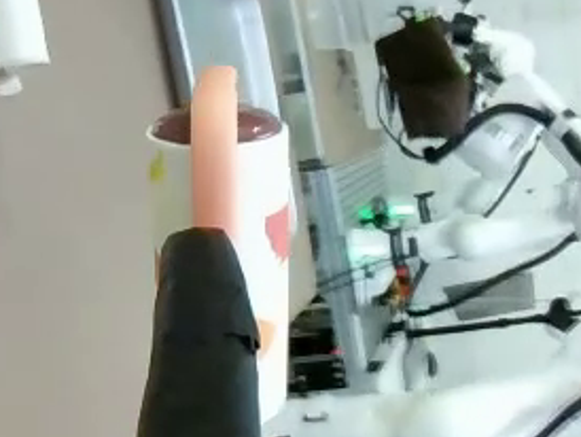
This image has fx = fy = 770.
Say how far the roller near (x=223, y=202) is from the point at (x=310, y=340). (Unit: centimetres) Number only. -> 210.9
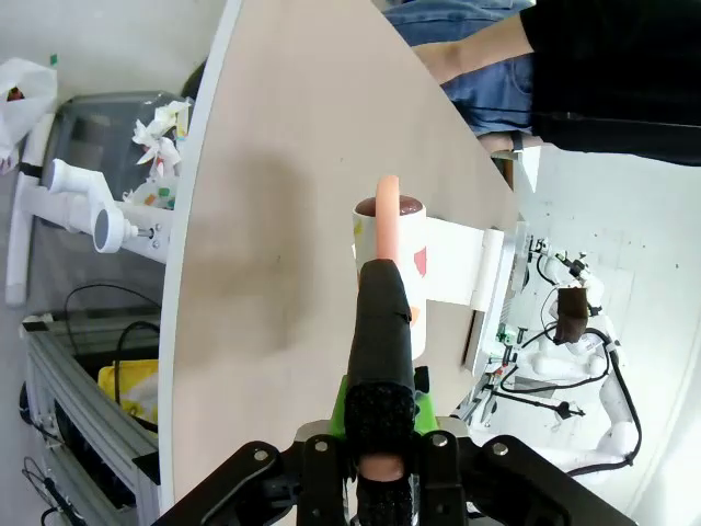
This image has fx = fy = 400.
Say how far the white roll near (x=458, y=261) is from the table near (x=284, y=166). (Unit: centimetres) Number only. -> 31.0
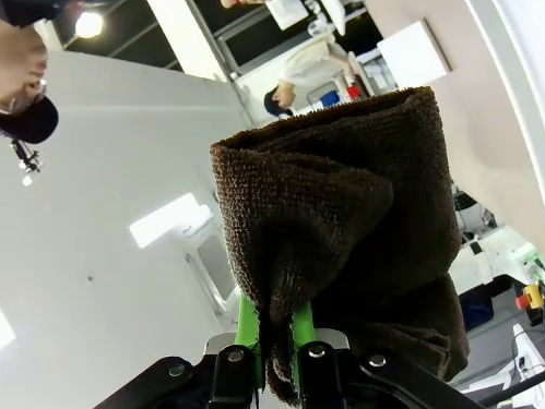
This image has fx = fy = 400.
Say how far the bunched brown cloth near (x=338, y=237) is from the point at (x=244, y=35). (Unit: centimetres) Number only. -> 651.4
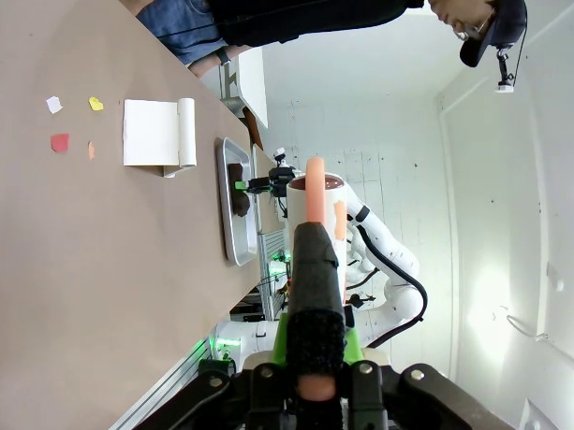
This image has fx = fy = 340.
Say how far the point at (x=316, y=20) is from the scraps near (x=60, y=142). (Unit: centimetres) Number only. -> 61.4
